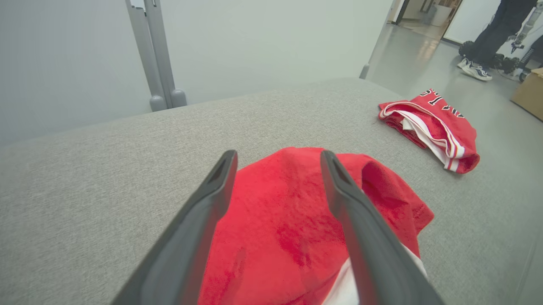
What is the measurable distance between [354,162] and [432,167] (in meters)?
0.248

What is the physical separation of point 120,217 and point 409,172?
0.366m

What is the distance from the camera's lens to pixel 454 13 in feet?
9.713

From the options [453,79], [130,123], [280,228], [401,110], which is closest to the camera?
[280,228]

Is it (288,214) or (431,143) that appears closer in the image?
(288,214)

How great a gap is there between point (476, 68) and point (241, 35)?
3136 mm

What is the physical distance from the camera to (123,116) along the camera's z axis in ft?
1.946

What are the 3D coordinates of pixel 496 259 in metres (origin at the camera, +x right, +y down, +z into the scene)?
(0.269, 0.138, 0.228)

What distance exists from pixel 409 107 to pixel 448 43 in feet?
13.391

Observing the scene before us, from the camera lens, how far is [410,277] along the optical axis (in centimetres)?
5.3

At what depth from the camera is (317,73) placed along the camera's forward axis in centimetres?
93.9

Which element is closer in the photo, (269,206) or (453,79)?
(269,206)

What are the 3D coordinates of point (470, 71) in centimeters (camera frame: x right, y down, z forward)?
(233.9, -86.6, 232.4)

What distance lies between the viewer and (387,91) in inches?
20.79

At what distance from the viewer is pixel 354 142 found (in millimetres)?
331

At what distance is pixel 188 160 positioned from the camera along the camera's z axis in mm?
260

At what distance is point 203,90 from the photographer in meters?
0.697

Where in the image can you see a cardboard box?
(530,92)
